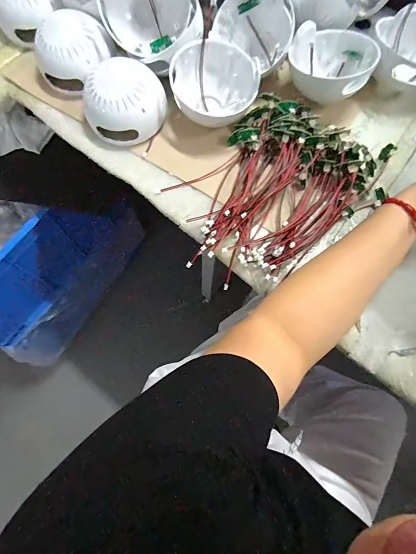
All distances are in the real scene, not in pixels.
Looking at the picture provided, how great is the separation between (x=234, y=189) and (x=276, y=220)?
0.072 m

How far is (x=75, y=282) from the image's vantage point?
828mm

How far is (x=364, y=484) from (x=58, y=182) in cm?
85.9

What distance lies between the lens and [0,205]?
816 millimetres

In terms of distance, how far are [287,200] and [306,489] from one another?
33.8 cm

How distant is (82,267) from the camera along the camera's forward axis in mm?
821

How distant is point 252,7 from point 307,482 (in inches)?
24.54

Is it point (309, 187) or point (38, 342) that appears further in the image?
point (38, 342)

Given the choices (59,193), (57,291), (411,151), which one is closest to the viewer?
(411,151)

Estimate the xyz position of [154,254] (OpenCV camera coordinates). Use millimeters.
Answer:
(-147, -63, 877)

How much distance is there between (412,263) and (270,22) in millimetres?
400

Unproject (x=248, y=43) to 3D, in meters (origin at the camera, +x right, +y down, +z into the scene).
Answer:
(0.063, -0.363, 0.497)

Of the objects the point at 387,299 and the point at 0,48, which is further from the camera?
the point at 0,48

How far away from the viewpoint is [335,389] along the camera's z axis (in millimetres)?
705

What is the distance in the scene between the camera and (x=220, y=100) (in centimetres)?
47.6

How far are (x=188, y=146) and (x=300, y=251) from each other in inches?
8.70

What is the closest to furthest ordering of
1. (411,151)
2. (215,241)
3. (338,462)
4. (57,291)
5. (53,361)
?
(215,241) < (411,151) < (338,462) < (57,291) < (53,361)

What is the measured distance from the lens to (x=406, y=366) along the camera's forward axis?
14.90 inches

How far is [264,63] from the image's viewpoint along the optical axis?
511 mm

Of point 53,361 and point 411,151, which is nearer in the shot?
point 411,151

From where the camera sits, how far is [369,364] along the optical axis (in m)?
0.387

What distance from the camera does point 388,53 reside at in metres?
0.430

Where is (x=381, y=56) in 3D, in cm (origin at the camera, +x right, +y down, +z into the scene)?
(23.5, -30.0, 43.4)
